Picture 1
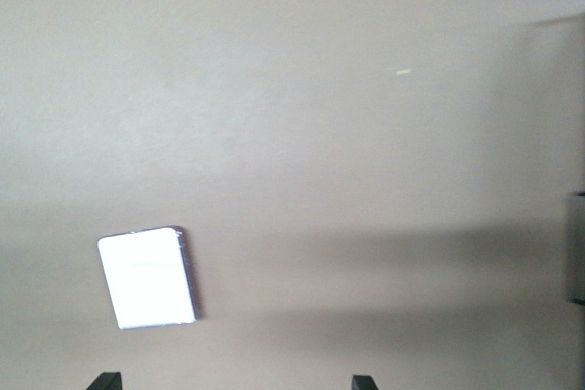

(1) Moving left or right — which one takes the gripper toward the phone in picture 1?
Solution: left
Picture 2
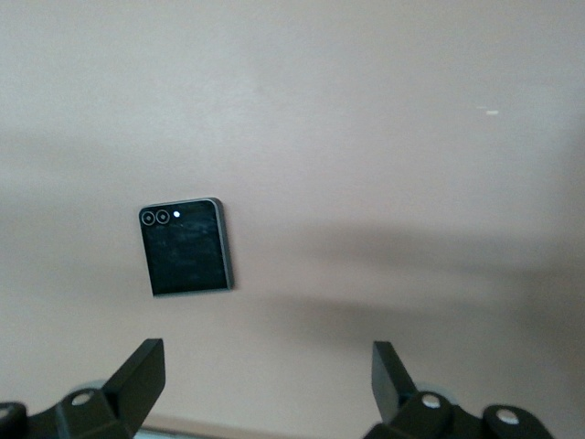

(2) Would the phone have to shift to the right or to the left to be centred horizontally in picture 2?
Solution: right
